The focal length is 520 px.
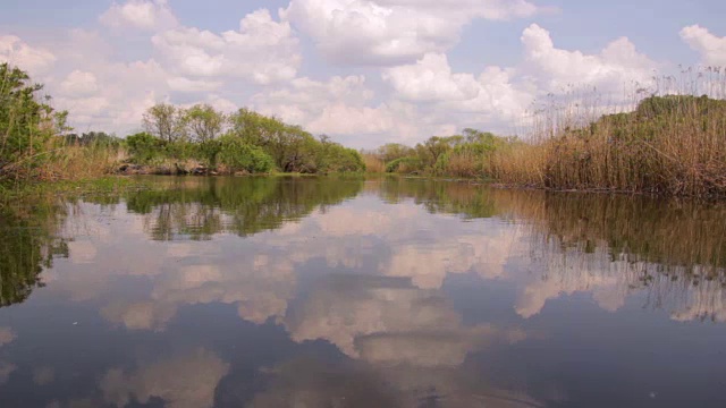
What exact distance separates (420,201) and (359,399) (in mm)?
12271

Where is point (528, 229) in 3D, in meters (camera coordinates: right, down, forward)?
(2.64, 0.41, 8.32)

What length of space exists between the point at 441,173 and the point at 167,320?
39294mm

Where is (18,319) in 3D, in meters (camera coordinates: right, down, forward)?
(-2.38, 0.80, 3.60)

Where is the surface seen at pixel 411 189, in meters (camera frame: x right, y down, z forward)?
(1.97, -0.58, 21.33)

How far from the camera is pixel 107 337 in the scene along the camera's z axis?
3305 millimetres

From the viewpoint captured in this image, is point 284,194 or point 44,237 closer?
point 44,237

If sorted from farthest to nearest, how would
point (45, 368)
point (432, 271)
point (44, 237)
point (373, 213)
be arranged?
1. point (373, 213)
2. point (44, 237)
3. point (432, 271)
4. point (45, 368)

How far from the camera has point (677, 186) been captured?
1427cm

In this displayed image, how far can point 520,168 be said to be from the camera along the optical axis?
2150cm

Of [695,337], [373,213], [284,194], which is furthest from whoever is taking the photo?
[284,194]

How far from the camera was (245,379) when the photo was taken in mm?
2711

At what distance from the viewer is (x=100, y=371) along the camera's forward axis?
2795 millimetres

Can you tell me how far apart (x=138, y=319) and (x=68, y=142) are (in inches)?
674

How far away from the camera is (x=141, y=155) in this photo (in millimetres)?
35844

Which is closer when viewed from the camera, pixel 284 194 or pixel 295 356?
pixel 295 356

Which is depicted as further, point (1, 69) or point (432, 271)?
point (1, 69)

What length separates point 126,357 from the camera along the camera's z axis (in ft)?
9.79

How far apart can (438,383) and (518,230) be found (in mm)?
5903

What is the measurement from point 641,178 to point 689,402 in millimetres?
15282

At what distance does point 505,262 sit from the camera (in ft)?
18.8

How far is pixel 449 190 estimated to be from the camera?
19953mm

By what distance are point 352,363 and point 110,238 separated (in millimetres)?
5144
